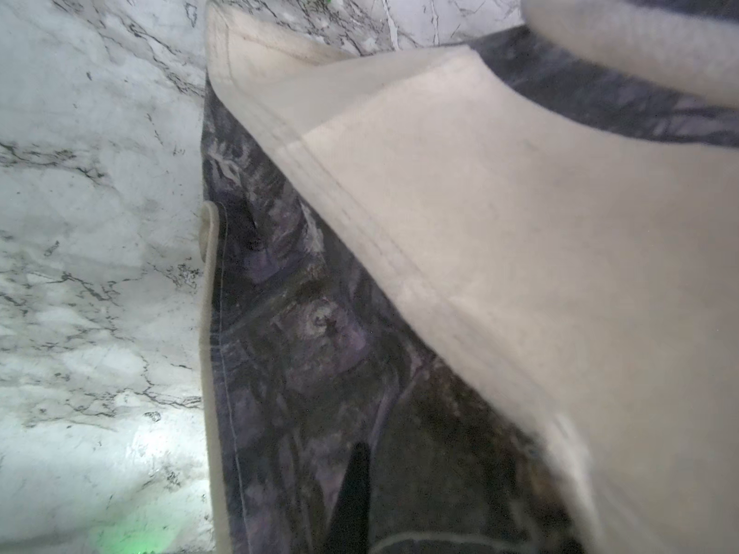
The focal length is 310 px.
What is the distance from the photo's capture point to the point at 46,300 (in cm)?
18.8

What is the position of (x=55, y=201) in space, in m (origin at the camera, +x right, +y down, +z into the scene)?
(-0.200, -0.045, 0.191)

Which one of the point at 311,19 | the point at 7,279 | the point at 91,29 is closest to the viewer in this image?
the point at 7,279

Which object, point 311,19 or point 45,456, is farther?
point 311,19

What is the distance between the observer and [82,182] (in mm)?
197

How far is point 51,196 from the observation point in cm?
19.1

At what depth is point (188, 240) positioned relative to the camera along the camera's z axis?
218mm

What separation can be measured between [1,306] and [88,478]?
0.113 metres

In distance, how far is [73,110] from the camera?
0.197 metres

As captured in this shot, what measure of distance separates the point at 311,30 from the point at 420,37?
0.358 feet

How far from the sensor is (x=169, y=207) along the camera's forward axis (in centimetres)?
21.5

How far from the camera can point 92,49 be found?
0.665 feet

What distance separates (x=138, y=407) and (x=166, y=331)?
0.049 m

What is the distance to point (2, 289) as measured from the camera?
0.180m

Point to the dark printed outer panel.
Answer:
(317, 335)

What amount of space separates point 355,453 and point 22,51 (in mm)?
297

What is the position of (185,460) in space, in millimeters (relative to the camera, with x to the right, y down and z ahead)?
(-129, 120, 212)
